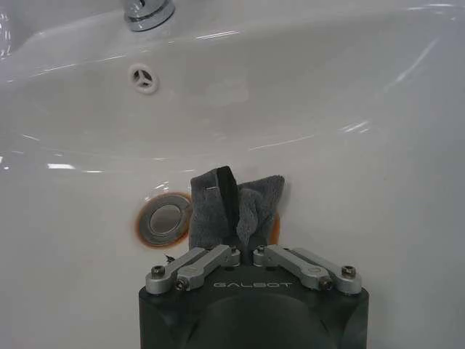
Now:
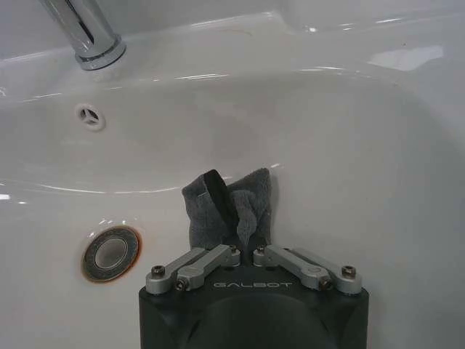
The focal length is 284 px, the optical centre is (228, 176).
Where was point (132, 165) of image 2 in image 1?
[184, 128]
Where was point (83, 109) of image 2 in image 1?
[136, 70]
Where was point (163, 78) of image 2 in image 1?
[221, 30]
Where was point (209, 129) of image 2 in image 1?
[268, 83]
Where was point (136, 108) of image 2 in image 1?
[191, 66]
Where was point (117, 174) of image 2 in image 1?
[167, 139]
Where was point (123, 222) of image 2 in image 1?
[175, 188]
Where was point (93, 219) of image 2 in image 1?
[144, 187]
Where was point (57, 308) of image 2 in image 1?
[119, 271]
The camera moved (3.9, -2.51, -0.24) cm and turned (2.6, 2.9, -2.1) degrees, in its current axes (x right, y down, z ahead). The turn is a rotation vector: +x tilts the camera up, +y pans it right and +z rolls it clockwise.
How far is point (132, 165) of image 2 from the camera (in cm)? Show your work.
Same point in image 1: (184, 128)
Lens distortion: small
Corrected for the turn = (184, 128) rotated by (-2.6, -2.9, 2.1) degrees = (171, 139)
Shift in x = 171 − 132 = 39 px
Pixels from centre = 171 − 228 = -57 px
Depth = (focal length × move right − pixels from centre × move ahead) ÷ shift = (284 × 3.9 − (-57) × (-0.24)) ÷ 39 = (1107.6 − 13.68) ÷ 39 = 1093.92 ÷ 39 = 28.0 cm
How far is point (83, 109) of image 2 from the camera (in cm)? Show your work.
Same point in image 1: (136, 70)
Lens distortion: small
Corrected for the turn = (136, 70) rotated by (-2.6, -2.9, 2.1) degrees = (125, 79)
Shift in x = 125 − 83 = 42 px
Pixels from centre = 125 − 228 = -103 px
Depth = (focal length × move right − pixels from centre × move ahead) ÷ shift = (284 × 3.9 − (-103) × (-0.24)) ÷ 42 = (1107.6 − 24.72) ÷ 42 = 1082.88 ÷ 42 = 25.8 cm
